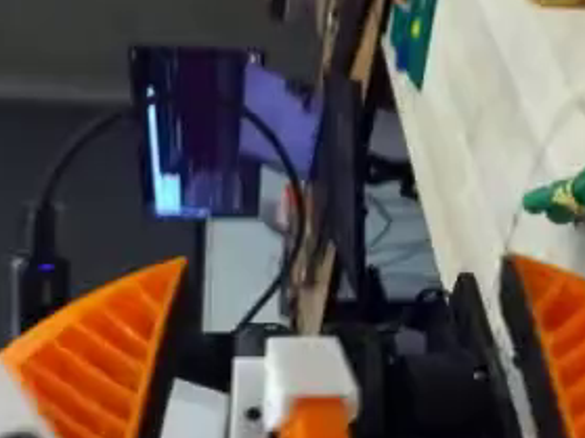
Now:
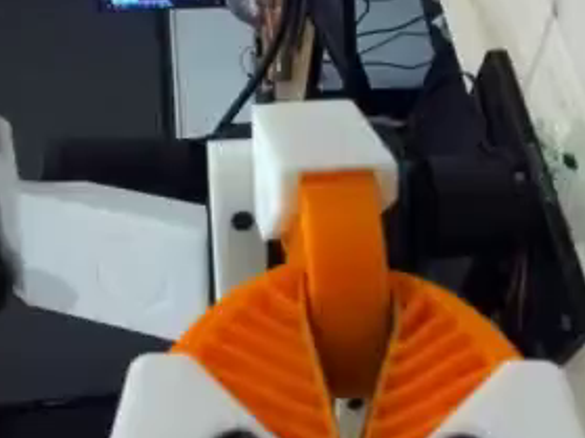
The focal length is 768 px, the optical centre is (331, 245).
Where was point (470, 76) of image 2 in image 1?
[448, 293]
